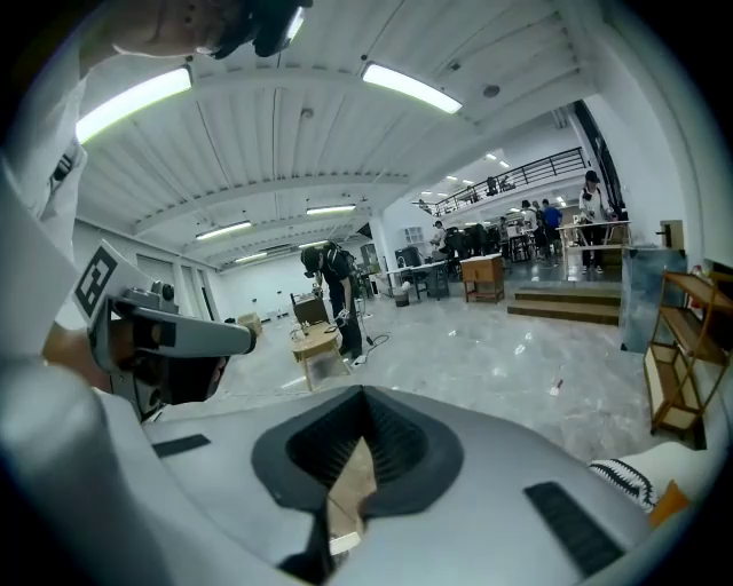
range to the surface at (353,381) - 1.53 m
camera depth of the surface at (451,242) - 3.44 m
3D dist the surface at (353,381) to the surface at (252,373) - 1.60 m
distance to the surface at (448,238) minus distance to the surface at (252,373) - 1.41 m
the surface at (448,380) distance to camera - 1.21 m
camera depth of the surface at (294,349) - 1.44 m
